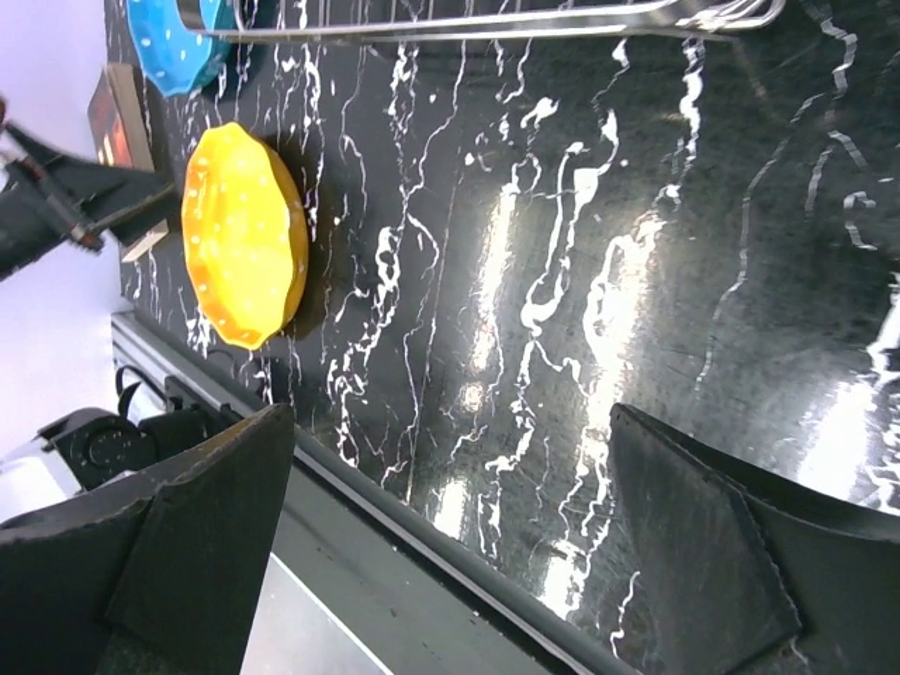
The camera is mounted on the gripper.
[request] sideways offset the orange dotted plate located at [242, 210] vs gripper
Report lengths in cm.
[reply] left by 18.9 cm
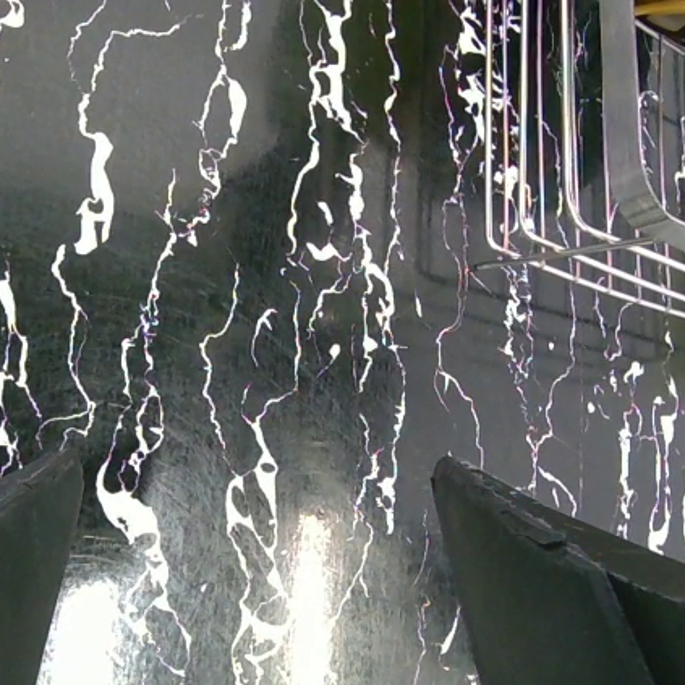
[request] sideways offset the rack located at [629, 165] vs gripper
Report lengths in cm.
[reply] right by 13.9 cm
